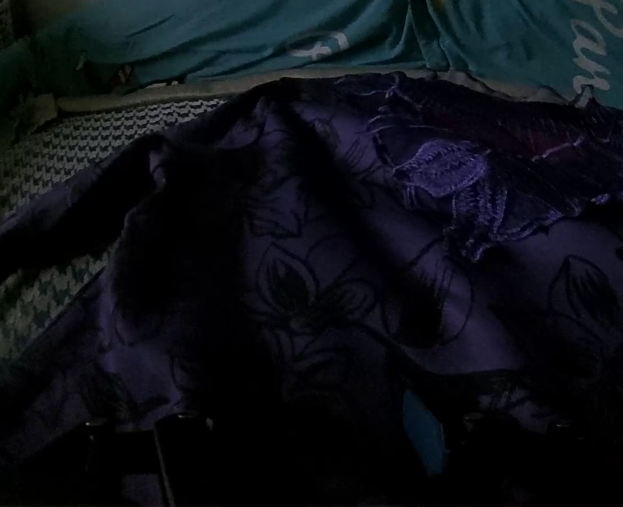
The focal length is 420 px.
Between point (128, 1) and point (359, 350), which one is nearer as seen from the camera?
point (359, 350)

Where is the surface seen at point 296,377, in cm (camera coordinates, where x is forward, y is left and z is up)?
(16.3, 0.6, -4.9)

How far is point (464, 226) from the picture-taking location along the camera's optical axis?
206mm

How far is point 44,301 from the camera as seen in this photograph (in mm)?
251

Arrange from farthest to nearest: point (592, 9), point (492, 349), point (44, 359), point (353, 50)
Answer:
point (353, 50)
point (592, 9)
point (44, 359)
point (492, 349)

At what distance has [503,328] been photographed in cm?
16.0

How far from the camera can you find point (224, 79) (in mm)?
467

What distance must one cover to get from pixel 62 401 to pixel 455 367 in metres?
0.180

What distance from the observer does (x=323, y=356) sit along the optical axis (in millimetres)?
167

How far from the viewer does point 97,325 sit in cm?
19.7

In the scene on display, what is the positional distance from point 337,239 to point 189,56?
1.306 feet

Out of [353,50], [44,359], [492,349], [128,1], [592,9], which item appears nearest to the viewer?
[492,349]

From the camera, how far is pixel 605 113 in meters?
0.258

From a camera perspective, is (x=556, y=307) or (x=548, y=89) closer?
(x=556, y=307)

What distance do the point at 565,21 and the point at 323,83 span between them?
0.760 feet

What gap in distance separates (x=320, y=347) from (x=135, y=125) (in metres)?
0.393

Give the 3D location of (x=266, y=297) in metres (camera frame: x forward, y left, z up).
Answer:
(0.197, 0.021, -0.021)

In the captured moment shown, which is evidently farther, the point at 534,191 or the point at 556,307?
the point at 534,191

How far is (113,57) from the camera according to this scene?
531 mm

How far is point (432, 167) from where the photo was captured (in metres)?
0.232

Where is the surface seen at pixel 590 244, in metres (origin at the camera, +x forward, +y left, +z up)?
(0.182, -0.141, 0.008)

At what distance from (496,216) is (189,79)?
431 mm

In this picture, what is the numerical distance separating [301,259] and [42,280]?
0.203 meters
